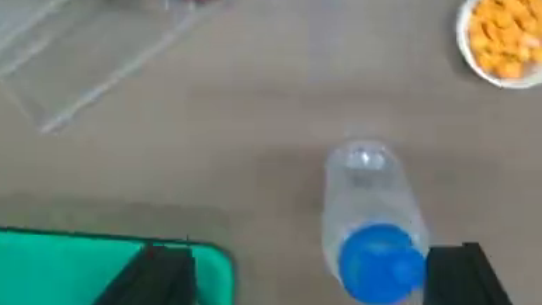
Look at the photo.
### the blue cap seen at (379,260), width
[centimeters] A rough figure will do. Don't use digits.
six centimetres

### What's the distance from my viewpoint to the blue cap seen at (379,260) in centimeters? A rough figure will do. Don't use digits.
forty centimetres

